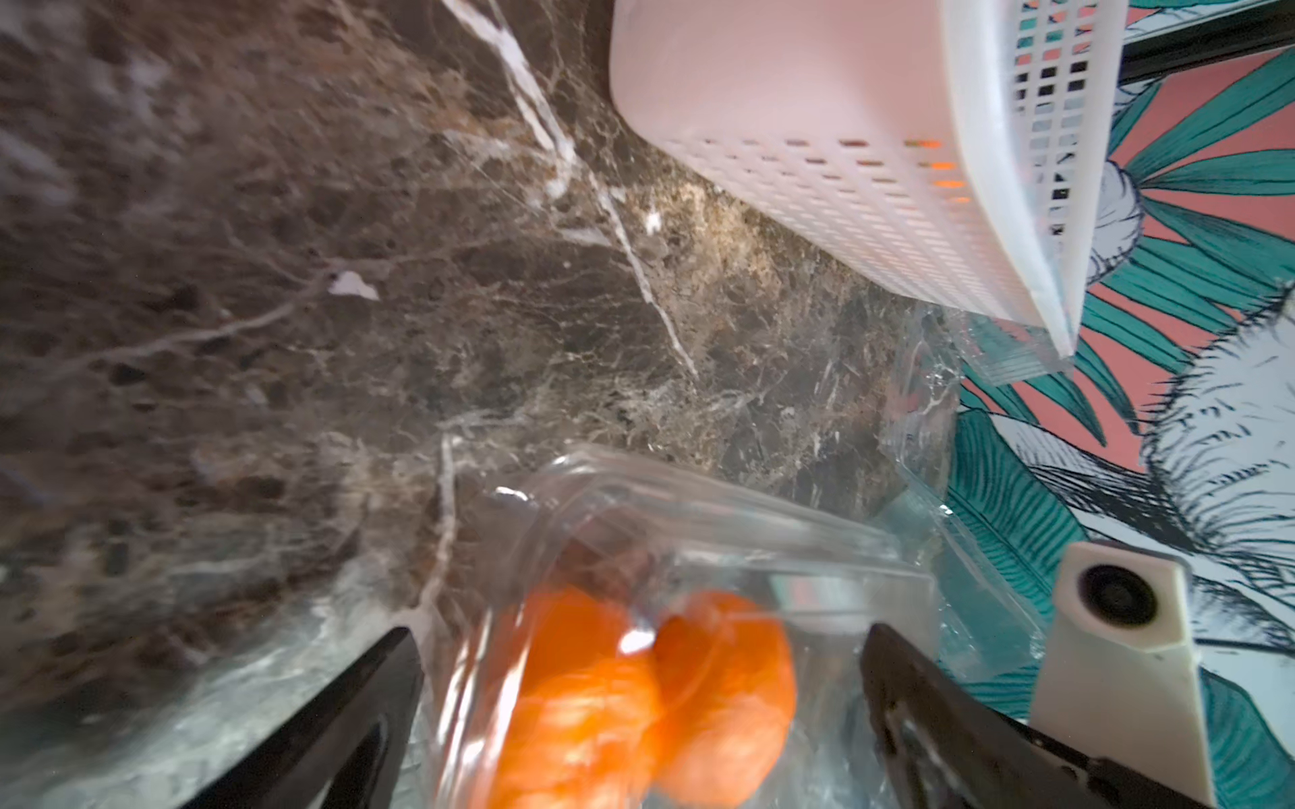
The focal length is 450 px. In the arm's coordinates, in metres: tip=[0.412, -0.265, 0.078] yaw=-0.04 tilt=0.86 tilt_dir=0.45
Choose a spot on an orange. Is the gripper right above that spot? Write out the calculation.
Orange: at (582, 743)
Where the gripper would land: (497, 558)
Offset right in the image: about -0.001 m
Offset up in the image: about -0.032 m
Image right, in the arm's axes = (cos(yaw), sin(yaw)) = (cos(-0.04), sin(-0.04)) = (0.999, -0.040)
Image up, in the arm's axes = (-sin(yaw), cos(yaw)) = (0.040, 0.999)
Move = offset right * image right + offset up * image up = -0.001 * (0.999, -0.040) + (-0.032) * (0.040, 0.999) = (-0.002, -0.032) m
Target = tip + move = (0.412, -0.265) + (-0.002, -0.032) = (0.410, -0.297) m
Length of the move = sqrt((-0.002)^2 + (-0.032)^2) = 0.032 m
Lined up (within 0.02 m)? 0.032 >= 0.02, so no
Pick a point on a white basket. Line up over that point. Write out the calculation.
White basket: at (906, 127)
Where the gripper would land: (497, 558)
Offset right in the image: about 0.036 m
Offset up in the image: about 0.098 m
Image right, in the arm's axes = (cos(yaw), sin(yaw)) = (cos(-0.04), sin(-0.04)) = (0.999, -0.040)
Image up, in the arm's axes = (-sin(yaw), cos(yaw)) = (0.040, 0.999)
Move = offset right * image right + offset up * image up = 0.036 * (0.999, -0.040) + 0.098 * (0.040, 0.999) = (0.040, 0.096) m
Target = tip + move = (0.412, -0.265) + (0.040, 0.096) = (0.452, -0.169) m
Length of the move = sqrt(0.040^2 + 0.096^2) = 0.104 m
Lined up already (within 0.02 m)? 0.104 >= 0.02, so no
